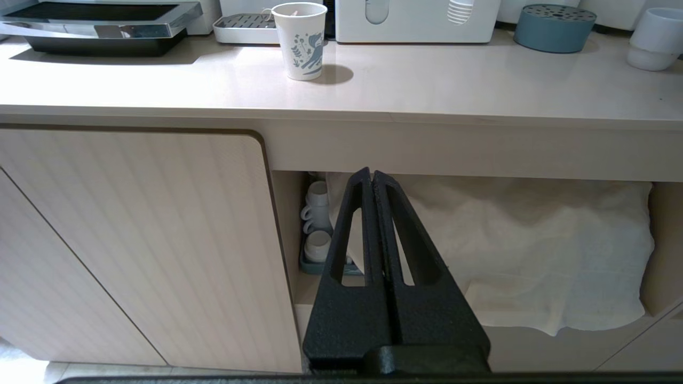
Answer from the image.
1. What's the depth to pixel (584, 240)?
Approximately 71.6 centimeters
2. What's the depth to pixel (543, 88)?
Approximately 49.4 centimeters
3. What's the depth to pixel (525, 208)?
Approximately 72.0 centimeters
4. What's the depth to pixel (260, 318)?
Approximately 79.0 centimeters
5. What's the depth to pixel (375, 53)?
Approximately 58.6 centimeters
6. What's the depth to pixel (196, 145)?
Approximately 47.2 centimeters
